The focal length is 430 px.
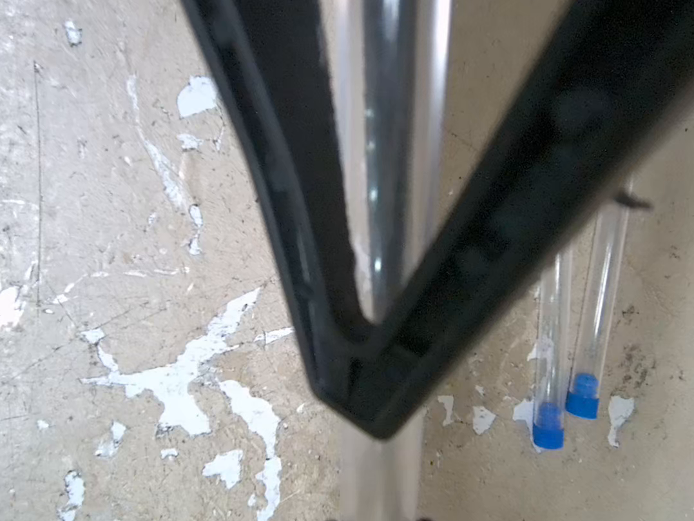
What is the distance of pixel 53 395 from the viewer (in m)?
0.166

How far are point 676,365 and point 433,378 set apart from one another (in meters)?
0.293

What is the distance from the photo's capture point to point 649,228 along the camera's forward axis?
0.243 m

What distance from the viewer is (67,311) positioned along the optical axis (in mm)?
166

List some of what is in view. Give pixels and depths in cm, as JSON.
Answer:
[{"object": "blue stopper", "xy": [548, 431], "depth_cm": 21.7}]

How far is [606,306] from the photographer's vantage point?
0.239 meters

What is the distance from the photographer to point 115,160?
16.8cm

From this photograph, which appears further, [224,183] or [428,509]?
[428,509]

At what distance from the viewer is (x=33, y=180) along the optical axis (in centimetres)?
16.1

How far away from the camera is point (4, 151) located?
0.521ft

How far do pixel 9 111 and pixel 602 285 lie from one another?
0.909 ft

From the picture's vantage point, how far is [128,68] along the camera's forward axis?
0.168 m

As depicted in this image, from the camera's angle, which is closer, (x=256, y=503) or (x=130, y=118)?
(x=130, y=118)

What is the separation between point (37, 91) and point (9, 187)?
3.2 centimetres

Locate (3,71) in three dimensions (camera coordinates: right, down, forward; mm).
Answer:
(-114, -58, 158)

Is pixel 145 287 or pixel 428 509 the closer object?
pixel 145 287

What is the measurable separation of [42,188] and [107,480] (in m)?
0.106

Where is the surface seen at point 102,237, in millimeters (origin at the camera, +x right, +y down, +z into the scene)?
(-90, -7, 168)
